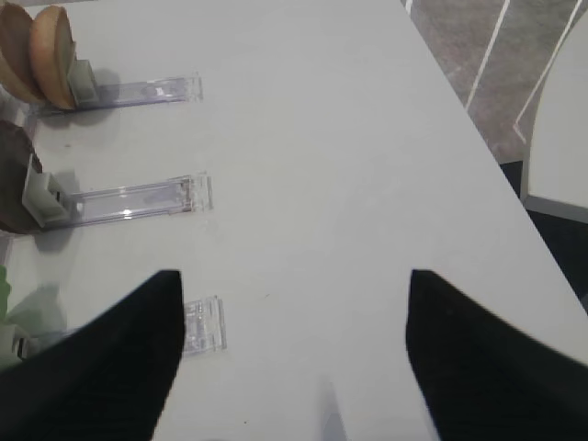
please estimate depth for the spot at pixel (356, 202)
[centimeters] 39.8 cm.
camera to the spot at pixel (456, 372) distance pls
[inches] 3.6 in.
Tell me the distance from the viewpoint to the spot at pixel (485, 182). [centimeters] 41.4 cm.
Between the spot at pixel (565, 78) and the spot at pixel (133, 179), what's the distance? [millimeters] 528 mm.
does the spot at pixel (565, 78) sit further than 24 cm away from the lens Yes.
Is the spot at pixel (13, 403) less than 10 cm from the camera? Yes.
